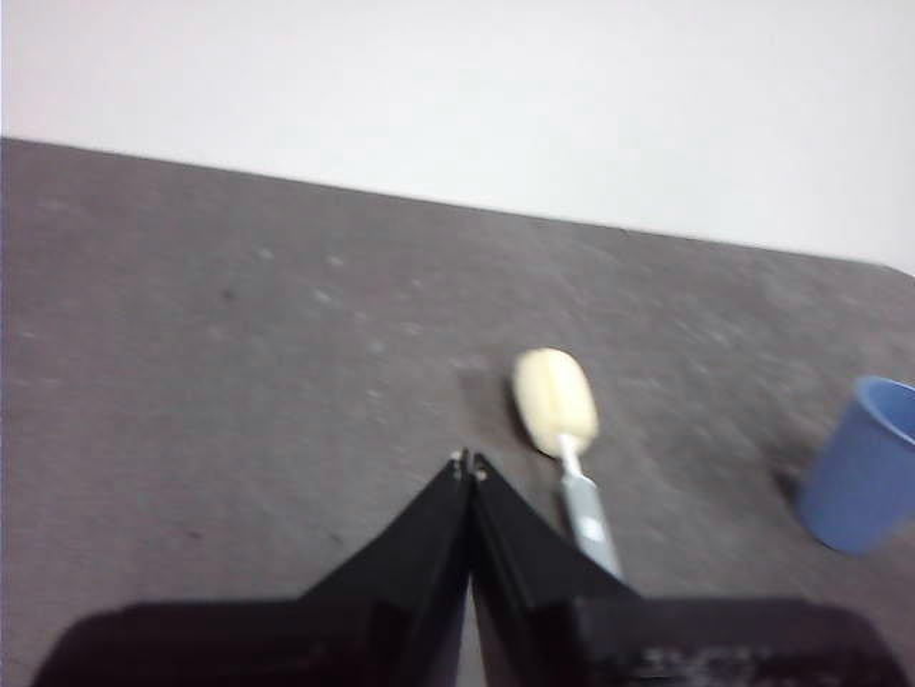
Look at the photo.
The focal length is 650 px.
how far in front of the tool tip is the brush handle, along the approach
=> 24.4 centimetres
Should the TCP slide left or right to align with the brush handle?
=> Right
The blue cup on the left side of the tool?
=> No
What's the range from the camera to the blue cup?
=> 43.3 centimetres
